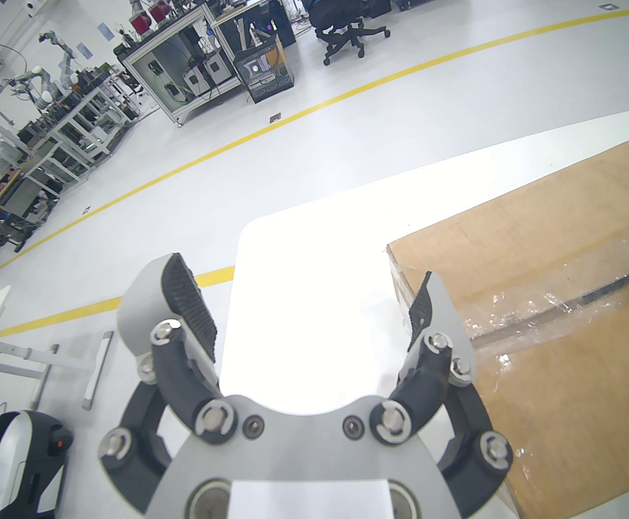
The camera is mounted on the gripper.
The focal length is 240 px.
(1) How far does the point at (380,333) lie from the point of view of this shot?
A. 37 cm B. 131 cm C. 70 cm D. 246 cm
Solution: A
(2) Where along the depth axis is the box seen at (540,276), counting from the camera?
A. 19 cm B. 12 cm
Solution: A
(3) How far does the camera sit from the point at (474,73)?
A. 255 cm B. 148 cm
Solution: B
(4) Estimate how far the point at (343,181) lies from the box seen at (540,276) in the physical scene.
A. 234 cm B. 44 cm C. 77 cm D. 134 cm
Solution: D
